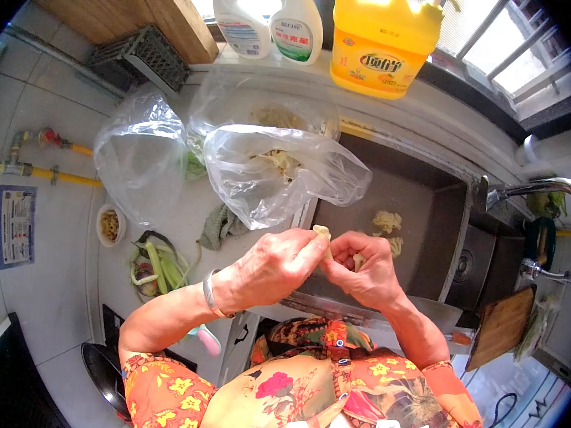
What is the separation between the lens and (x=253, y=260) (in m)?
0.216

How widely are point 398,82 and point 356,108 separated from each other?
146mm

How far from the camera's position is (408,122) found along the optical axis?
40.7cm

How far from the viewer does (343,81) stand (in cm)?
32.9

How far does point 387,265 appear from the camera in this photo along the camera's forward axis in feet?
0.730

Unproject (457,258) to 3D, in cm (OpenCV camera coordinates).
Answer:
(41.8, 10.0, 40.6)

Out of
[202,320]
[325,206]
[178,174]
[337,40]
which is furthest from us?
[325,206]

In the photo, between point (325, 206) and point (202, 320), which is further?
point (325, 206)

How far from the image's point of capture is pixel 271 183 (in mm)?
351

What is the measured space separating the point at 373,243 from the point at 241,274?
14.5cm

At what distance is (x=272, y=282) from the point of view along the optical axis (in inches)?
7.81

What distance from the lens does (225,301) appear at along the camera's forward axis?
21.5 centimetres

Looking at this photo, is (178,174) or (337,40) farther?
(178,174)

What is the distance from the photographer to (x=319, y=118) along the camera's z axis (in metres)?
0.458

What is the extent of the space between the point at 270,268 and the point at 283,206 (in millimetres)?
121

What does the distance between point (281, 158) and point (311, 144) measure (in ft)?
0.525

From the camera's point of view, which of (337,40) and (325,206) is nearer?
(337,40)

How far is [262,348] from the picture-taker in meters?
0.376

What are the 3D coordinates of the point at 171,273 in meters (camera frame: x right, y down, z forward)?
(-0.283, 0.146, 0.483)

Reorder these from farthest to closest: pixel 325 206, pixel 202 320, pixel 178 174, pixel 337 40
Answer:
pixel 325 206 → pixel 178 174 → pixel 337 40 → pixel 202 320

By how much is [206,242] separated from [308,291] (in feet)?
0.829

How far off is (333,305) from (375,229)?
0.255m

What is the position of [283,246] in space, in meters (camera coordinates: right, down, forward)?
(-0.002, 0.031, 0.205)
